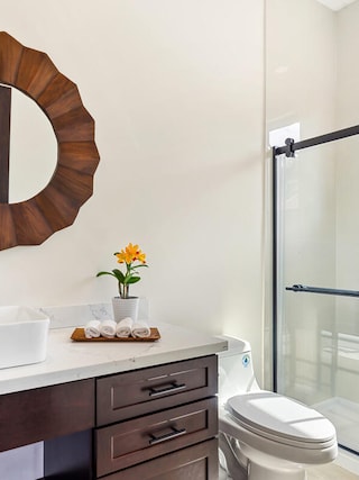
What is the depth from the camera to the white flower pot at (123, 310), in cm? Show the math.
Edges: (112, 308), (138, 308)
Physical size across the line of sight: about 11.2 cm
Size in the image = 138 - 112 = 26 px
Focal length: about 400 px
Depth = focal length * physical size / size in the image = 400 * 11.2 / 26 = 172.3 cm
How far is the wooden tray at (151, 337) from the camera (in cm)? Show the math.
Edges: (71, 334), (160, 334)
Physical size across the line of sight: about 33.4 cm
Size in the image = 160 - 71 = 89 px
Depth = focal length * physical size / size in the image = 400 * 33.4 / 89 = 150.1 cm
